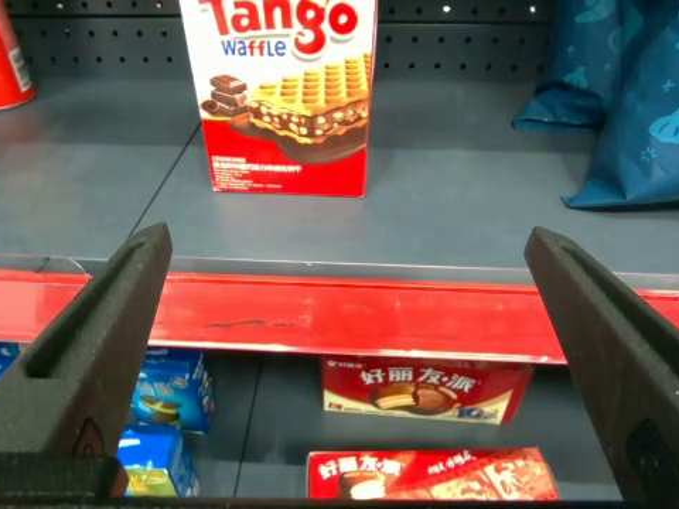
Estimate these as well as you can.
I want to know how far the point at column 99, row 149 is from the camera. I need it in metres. 0.355
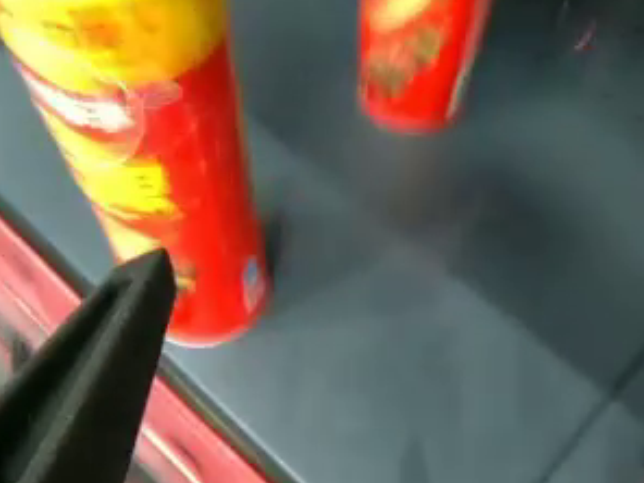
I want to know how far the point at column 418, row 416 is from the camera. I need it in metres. 0.339
